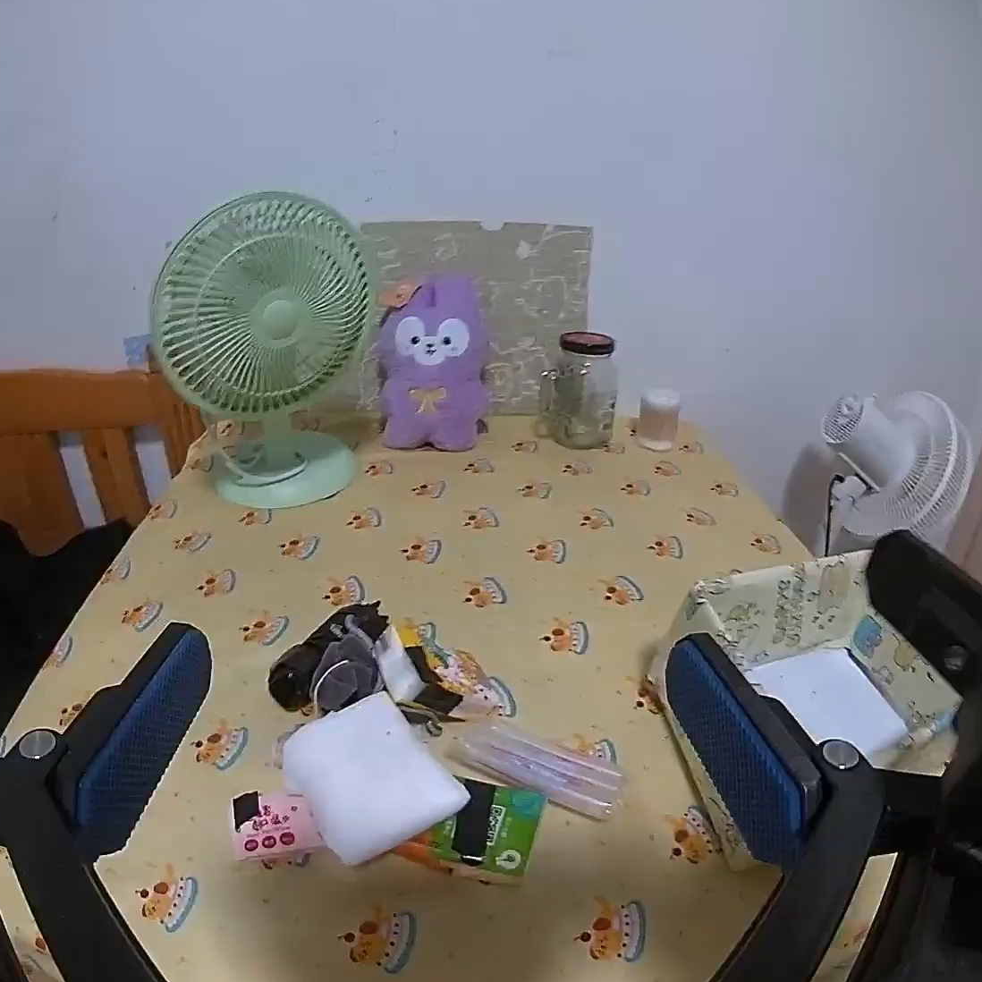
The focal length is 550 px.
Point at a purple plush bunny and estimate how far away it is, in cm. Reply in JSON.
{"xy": [436, 336], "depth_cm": 66.6}
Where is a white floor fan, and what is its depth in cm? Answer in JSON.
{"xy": [903, 445], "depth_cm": 62.5}
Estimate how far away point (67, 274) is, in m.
0.664
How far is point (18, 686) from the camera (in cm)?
58.5
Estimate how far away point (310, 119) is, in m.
0.602
